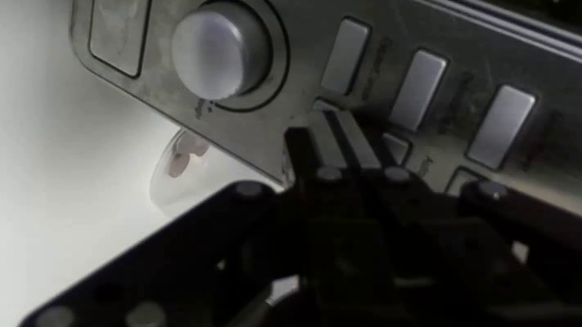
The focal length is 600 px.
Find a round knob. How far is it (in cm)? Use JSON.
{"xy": [218, 52], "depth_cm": 17.2}
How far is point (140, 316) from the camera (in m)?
0.09
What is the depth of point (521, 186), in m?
0.14
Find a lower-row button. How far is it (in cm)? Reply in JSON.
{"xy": [326, 104], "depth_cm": 16.7}
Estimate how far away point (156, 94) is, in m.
0.21
